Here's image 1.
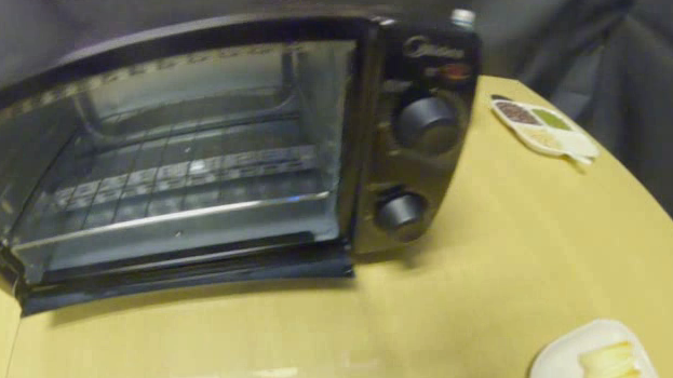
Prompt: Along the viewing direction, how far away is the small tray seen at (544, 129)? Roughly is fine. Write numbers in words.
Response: Forty-eight centimetres.

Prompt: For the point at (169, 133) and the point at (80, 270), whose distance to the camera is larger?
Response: The point at (169, 133).

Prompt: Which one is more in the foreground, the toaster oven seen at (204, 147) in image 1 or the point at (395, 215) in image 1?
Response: The point at (395, 215) in image 1.

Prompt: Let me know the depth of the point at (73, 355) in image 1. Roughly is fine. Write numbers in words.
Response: Eighteen centimetres.

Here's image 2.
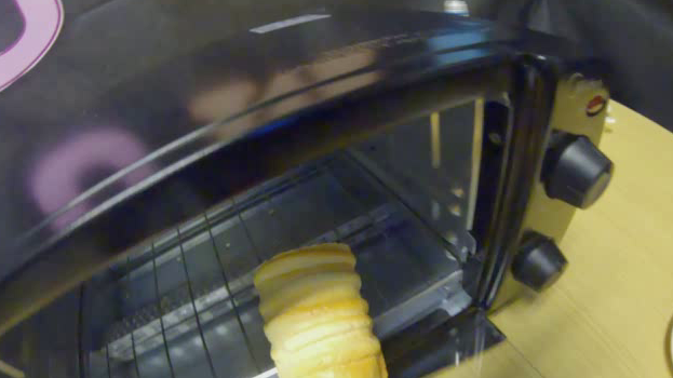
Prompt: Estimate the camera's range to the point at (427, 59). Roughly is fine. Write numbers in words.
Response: Nine centimetres.

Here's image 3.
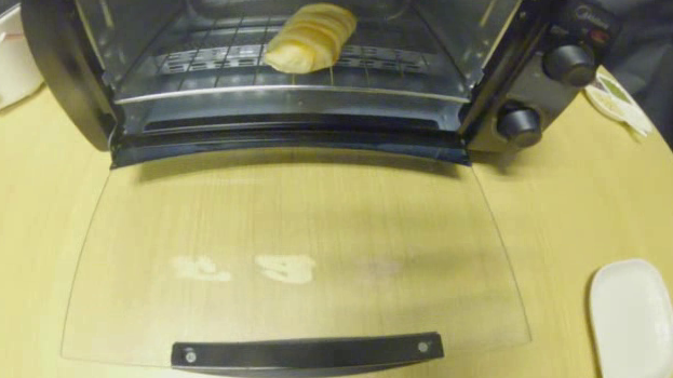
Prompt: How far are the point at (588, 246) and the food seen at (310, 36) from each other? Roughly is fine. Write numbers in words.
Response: Thirty-one centimetres.

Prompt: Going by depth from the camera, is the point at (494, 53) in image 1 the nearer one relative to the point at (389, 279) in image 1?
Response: No.

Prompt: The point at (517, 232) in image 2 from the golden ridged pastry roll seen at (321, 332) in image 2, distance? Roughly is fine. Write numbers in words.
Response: Eleven centimetres.

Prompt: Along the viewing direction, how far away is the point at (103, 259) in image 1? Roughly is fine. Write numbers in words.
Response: Twenty-one centimetres.

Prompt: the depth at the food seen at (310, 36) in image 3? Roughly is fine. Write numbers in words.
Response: Twenty-one centimetres.

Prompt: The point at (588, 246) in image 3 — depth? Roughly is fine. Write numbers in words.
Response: Twenty-seven centimetres.

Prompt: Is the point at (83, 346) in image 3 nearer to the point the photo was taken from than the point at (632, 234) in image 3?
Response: Yes.

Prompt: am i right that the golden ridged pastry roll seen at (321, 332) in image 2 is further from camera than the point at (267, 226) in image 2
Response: No.

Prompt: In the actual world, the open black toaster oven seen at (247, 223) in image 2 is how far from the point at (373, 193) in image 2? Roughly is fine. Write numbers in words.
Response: Eleven centimetres.

